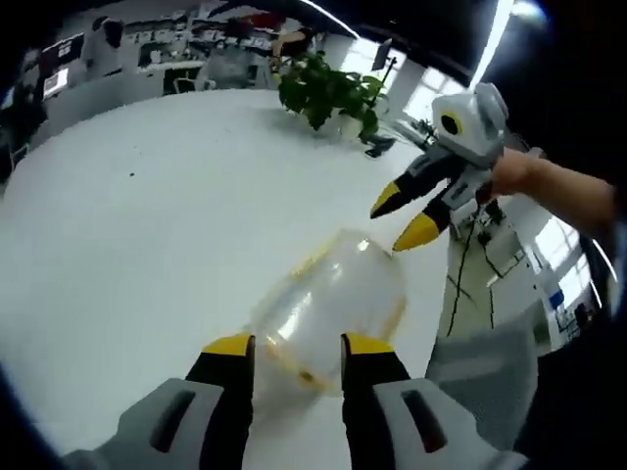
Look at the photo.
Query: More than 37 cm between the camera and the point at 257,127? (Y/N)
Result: Y
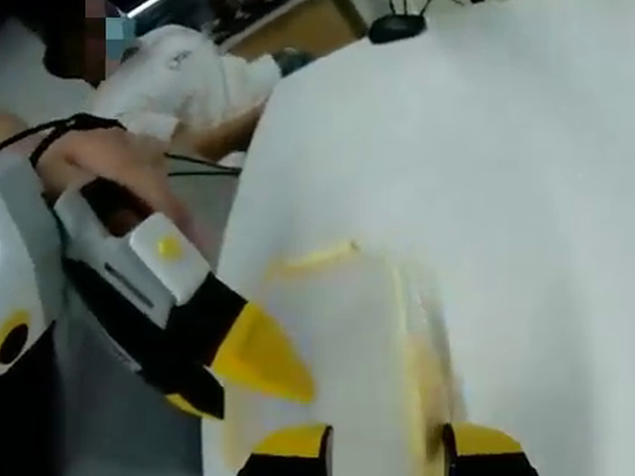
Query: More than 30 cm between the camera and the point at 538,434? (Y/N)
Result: N
